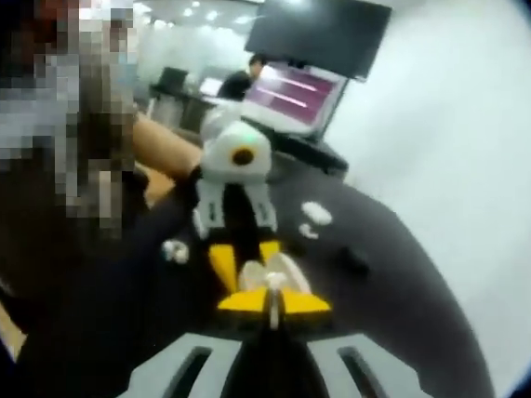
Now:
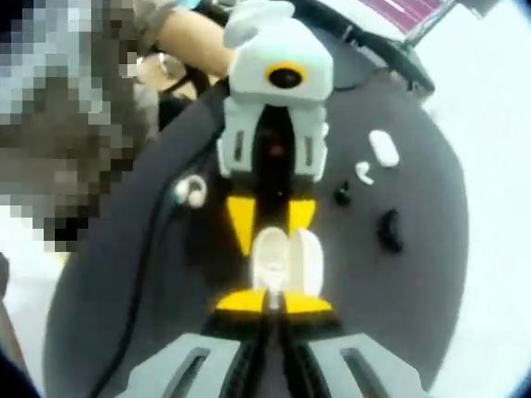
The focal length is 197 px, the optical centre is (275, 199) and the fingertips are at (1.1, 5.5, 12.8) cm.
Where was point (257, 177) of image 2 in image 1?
[229, 231]
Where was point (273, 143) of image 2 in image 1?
[233, 213]
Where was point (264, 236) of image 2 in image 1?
[247, 266]
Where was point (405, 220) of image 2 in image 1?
[362, 252]
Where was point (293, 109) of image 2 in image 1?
[246, 185]
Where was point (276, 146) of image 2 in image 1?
[235, 216]
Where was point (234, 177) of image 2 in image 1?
[212, 234]
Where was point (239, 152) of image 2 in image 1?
[213, 215]
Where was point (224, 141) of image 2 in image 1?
[200, 209]
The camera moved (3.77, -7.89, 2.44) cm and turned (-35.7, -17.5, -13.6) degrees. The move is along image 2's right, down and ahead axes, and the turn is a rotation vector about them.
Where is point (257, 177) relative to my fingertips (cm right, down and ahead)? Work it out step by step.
Match in image 1: (229, 231)
Lens distortion: small
Corrected for the turn = (229, 231) rotated by (35.7, 17.5, 13.6) degrees = (299, 96)
Parallax in y = 96 - 177 = -81 px
Pixels from centre = 96 - 199 = -103 px
Depth = (focal length × move down - pixels from centre × move ahead) / parallax = (197 × (-7.89) - (-103) × 2.44) / (-81) = (-1554.33 - (-251.32)) / (-81) = -1303.01 / (-81) = 16.1 cm
Right of the camera = (x - centre x) × depth / focal length = (257 - 275) × 16.1 / 197 = -1.5 cm
Down from the camera = (y - centre y) × depth / focal length = (177 - 199) × 16.1 / 197 = -1.8 cm
Offset = (right, down, depth) - fingertips = (-1.5, -1.8, 16.1) - (1.1, 5.5, 12.8) = (-2.6, -7.3, 3.3) cm
Would closing now pinch that exact spot? no
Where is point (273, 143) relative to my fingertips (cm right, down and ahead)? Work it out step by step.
Match in image 1: (233, 213)
Lens distortion: small
Corrected for the turn = (233, 213) rotated by (35.7, 17.5, 13.6) degrees = (308, 74)
Parallax in y = 74 - 143 = -69 px
Pixels from centre = 74 - 199 = -125 px
Depth = (focal length × move down - pixels from centre × move ahead) / parallax = (197 × (-7.89) - (-125) × 2.44) / (-69) = (-1554.33 - (-305)) / (-69) = -1249.33 / (-69) = 18.1 cm
Right of the camera = (x - centre x) × depth / focal length = (273 - 275) × 18.1 / 197 = -0.2 cm
Down from the camera = (y - centre y) × depth / focal length = (143 - 199) × 18.1 / 197 = -5.1 cm
Offset = (right, down, depth) - fingertips = (-0.2, -5.1, 18.1) - (1.1, 5.5, 12.8) = (-1.3, -10.6, 5.3) cm
Would closing now pinch that exact spot? no
